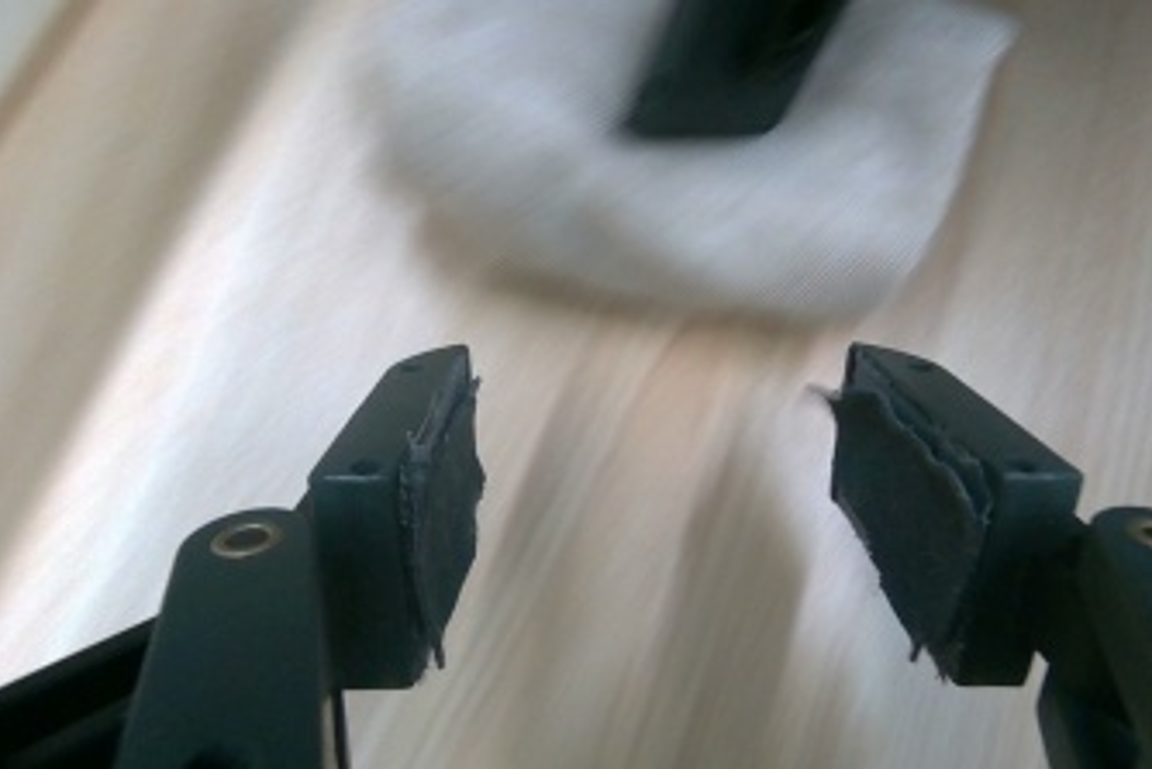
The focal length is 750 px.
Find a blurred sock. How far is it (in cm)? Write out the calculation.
Location: (563, 156)
Edge pixels: (391, 162), (964, 162)
Span in pixels = 964 - 391 = 573 px
Actual span ≈ 10.7 cm
Distance = focal length × actual span / span in pixels = 750 × 10.7 / 573 = 14.0 cm
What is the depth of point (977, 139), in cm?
14.2
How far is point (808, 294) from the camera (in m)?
0.132
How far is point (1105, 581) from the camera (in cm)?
6.7
